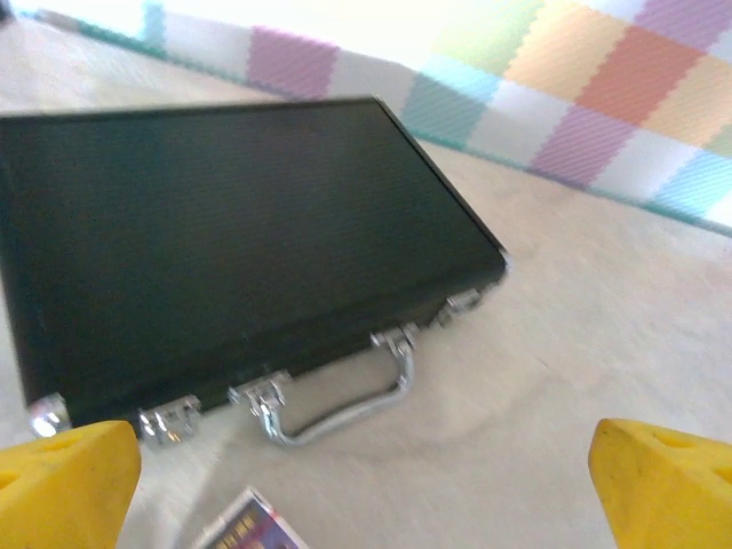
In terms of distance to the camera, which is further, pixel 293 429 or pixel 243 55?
pixel 243 55

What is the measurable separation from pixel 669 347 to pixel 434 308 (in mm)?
274

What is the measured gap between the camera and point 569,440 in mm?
323

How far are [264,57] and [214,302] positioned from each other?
0.343 metres

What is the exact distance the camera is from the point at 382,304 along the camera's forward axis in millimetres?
265

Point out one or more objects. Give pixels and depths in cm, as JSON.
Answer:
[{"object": "black case", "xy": [206, 240], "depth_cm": 25.2}]

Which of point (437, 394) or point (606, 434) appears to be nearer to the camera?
point (606, 434)

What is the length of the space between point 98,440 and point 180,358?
132 millimetres

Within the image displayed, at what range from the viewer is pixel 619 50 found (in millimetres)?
445

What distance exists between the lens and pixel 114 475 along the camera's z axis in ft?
0.285

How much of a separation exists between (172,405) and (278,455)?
7.6 centimetres

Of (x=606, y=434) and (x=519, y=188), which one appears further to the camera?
(x=519, y=188)

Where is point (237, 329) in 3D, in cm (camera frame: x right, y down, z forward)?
(-6.1, 2.7, 22.6)

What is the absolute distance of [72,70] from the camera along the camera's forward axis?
1.329 feet

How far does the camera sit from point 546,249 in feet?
1.478

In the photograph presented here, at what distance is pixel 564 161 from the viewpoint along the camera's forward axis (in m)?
0.547

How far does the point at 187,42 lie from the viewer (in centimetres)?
46.3

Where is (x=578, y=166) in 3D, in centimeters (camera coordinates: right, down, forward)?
(27.0, -13.5, 55.1)
